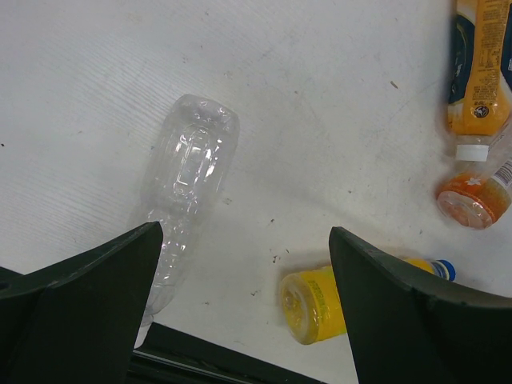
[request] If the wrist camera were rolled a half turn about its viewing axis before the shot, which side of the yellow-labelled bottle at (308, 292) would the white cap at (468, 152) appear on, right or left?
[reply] left
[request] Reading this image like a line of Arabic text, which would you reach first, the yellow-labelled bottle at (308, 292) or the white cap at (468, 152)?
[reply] the white cap
